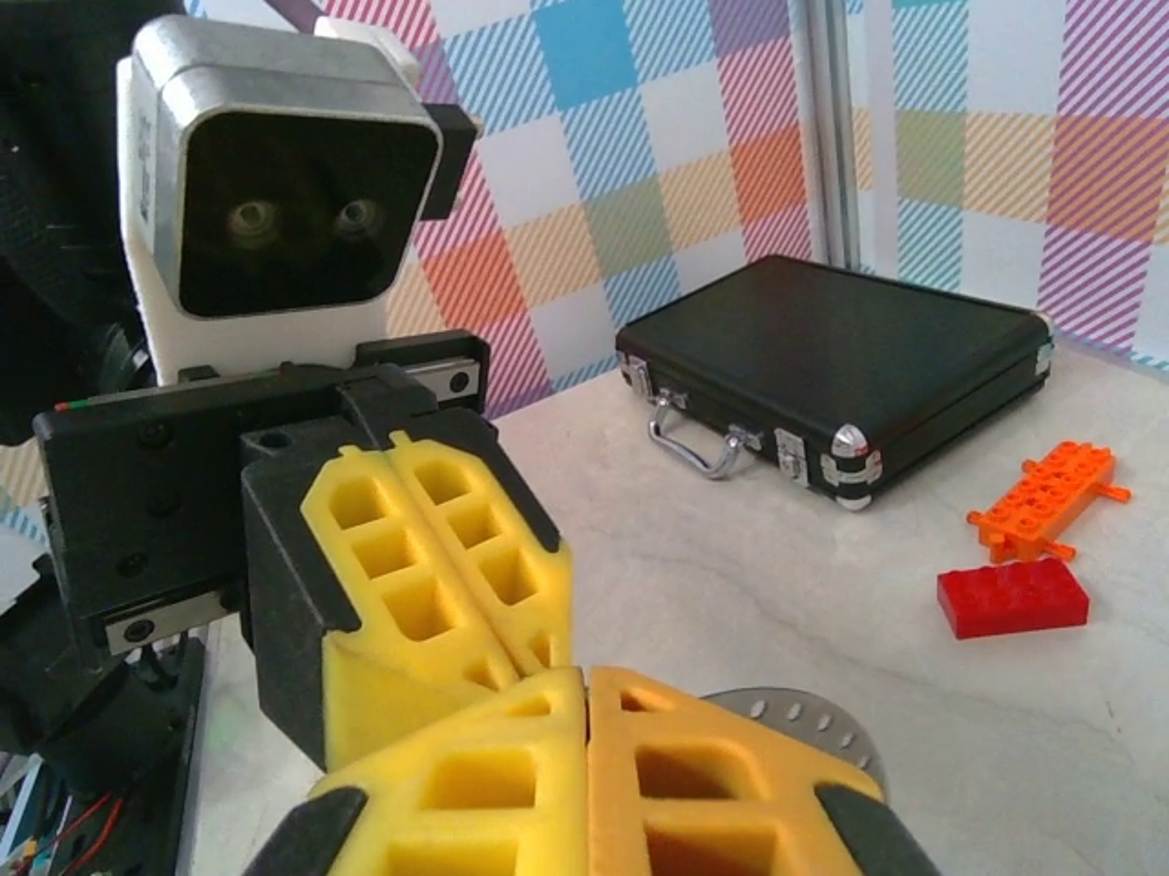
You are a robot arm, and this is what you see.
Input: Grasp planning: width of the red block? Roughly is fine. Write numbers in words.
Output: Four centimetres.
